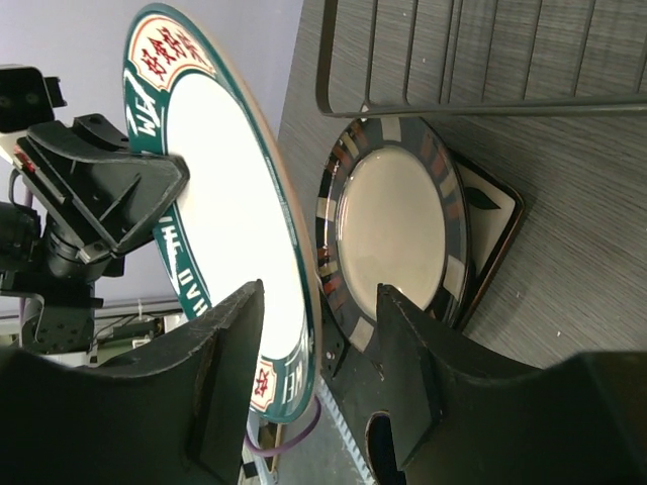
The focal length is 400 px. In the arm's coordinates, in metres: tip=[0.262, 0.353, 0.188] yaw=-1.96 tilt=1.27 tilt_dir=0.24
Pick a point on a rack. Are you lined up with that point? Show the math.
Rack: pixel (596, 51)
Where the gripper would land, going straight down: (579, 276)
Error right in the picture ≈ 0.012 m
Error up in the picture ≈ 0.126 m
Picture right, in the arm's axes = (cos(yaw), sin(yaw)) = (cos(-1.96), sin(-1.96)) = (-0.379, -0.925)
Picture up, in the arm's axes = (-sin(yaw), cos(yaw)) = (0.925, -0.379)
Move = error right × picture right + error up × picture up = 0.012 × (-0.379, -0.925) + 0.126 × (0.925, -0.379) = (0.112, -0.059) m
New position = tip + move = (0.262, 0.353) + (0.112, -0.059) = (0.374, 0.294) m
Distance to move = √(0.112² + (-0.059)²) = 0.127 m
Lined up (within 0.02 m)? 0.127 ≥ 0.02, so no
